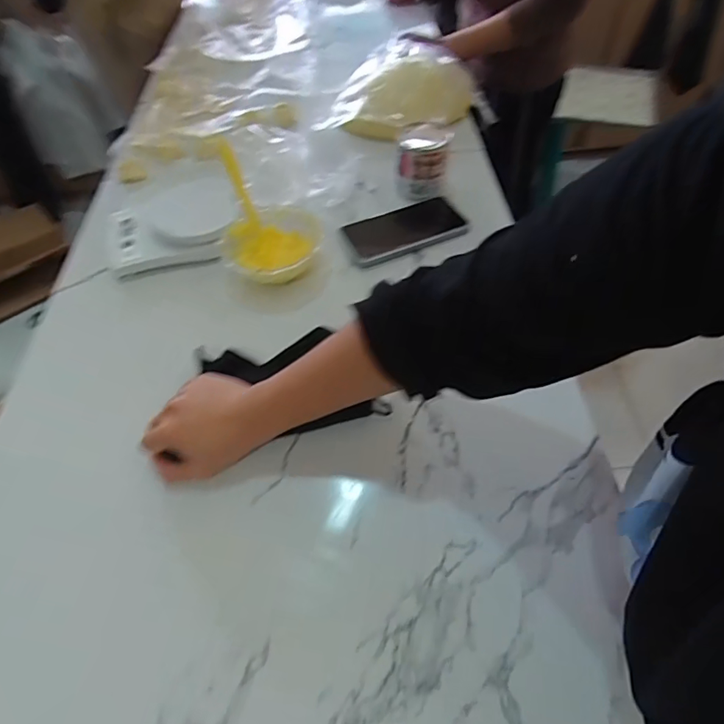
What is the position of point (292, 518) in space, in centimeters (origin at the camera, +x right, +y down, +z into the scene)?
(-6.1, 13.6, 43.5)

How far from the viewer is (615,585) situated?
0.386 meters

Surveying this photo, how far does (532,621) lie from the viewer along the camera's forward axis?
37.9 cm

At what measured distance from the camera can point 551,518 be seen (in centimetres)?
42.2

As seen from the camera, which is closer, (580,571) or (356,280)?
(580,571)

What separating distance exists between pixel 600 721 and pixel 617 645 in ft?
0.164

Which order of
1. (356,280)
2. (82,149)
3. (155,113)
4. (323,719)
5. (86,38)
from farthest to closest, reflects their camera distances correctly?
(82,149), (86,38), (155,113), (356,280), (323,719)

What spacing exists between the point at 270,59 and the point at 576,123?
1.004 m

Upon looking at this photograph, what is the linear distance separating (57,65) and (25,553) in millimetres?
1635

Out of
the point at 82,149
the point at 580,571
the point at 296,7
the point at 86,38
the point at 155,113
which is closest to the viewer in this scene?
the point at 580,571

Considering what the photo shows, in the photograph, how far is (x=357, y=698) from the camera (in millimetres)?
359

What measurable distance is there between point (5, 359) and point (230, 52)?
1.341 m

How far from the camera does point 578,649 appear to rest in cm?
36.5

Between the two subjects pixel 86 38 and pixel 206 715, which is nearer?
pixel 206 715

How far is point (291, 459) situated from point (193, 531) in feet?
0.344

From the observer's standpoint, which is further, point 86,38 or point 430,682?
point 86,38

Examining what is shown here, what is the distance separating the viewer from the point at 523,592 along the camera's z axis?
39.1 centimetres

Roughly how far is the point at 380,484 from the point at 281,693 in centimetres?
17.0

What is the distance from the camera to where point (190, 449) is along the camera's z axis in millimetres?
441

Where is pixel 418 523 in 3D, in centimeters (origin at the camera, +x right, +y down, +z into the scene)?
(4.9, 13.8, 42.6)

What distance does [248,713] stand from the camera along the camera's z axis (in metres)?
0.357

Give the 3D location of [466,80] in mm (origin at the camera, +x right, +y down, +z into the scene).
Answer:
(167, -451, 762)

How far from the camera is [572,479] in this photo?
1.438 ft
